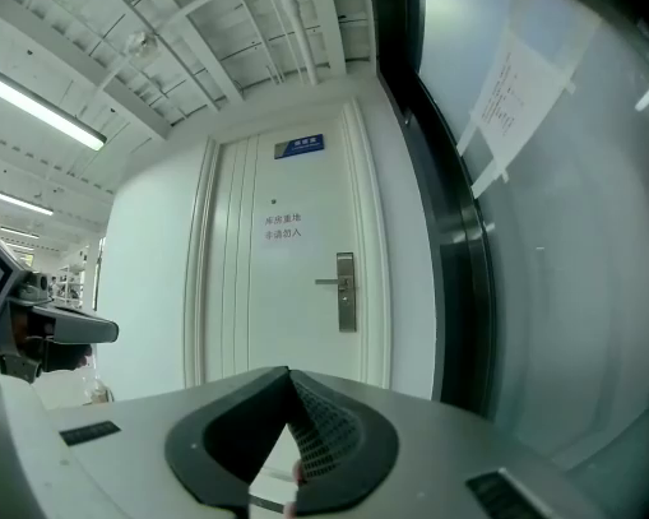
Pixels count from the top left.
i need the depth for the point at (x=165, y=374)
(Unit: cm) 74.7 cm
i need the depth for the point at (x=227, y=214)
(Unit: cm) 100.1 cm
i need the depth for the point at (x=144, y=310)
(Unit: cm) 86.6 cm
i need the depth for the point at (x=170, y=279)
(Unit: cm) 89.2 cm
